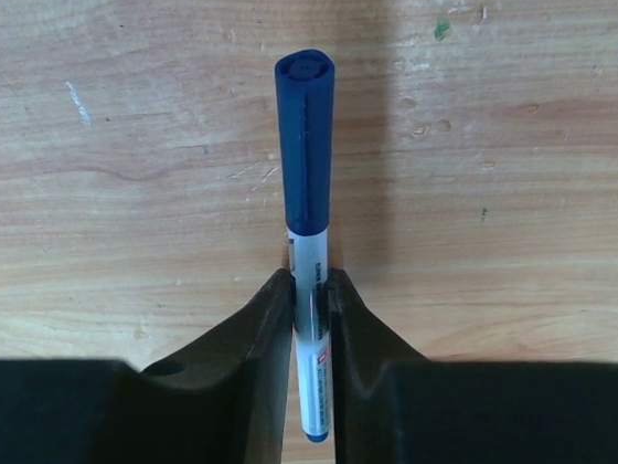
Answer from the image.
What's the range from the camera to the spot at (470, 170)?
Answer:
around 12.8 centimetres
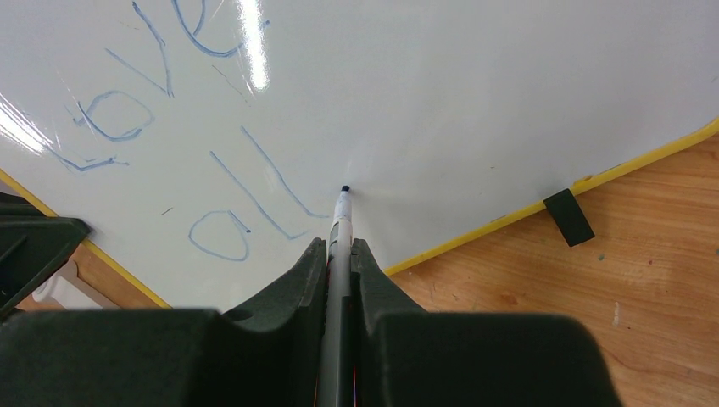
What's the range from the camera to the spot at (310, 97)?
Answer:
around 17.0 centimetres
